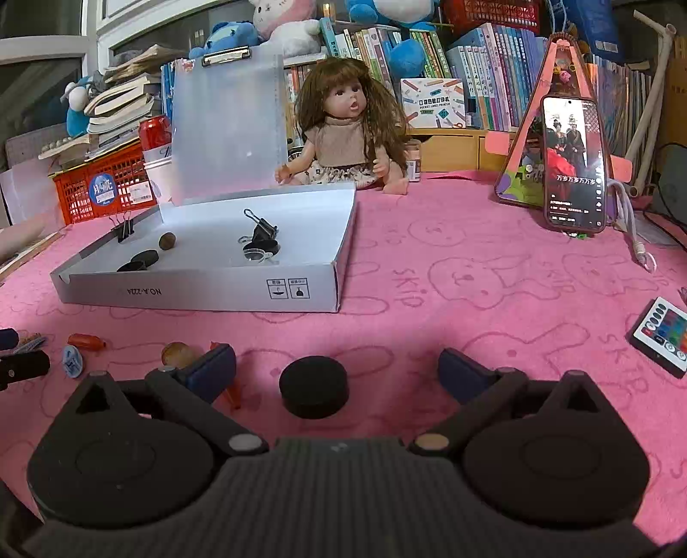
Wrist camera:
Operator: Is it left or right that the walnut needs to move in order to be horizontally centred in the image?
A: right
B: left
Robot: A
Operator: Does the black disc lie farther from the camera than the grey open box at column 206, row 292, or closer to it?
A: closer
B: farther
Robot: A
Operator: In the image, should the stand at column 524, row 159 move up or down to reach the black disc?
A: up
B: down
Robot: B
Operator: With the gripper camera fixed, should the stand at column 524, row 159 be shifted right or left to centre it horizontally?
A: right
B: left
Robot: B
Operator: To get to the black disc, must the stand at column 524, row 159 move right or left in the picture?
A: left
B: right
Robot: A
